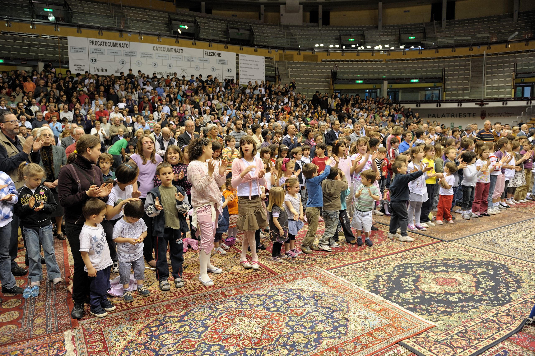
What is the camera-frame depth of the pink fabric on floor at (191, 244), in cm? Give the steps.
Edge pixels: (183, 246), (198, 246)
True span across the line of sight: about 23.9 cm
Span in pixels = 198 - 183 = 15 px
Focal length: about 350 px
Distance from the camera = focal length * true span / span in pixels = 350 * 23.9 / 15 = 557.7 cm
